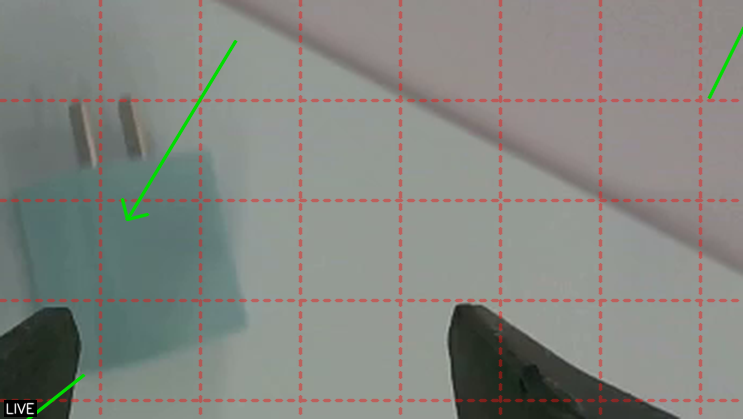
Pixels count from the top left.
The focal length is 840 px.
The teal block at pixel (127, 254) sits 38 millimetres from the gripper's fingertips.
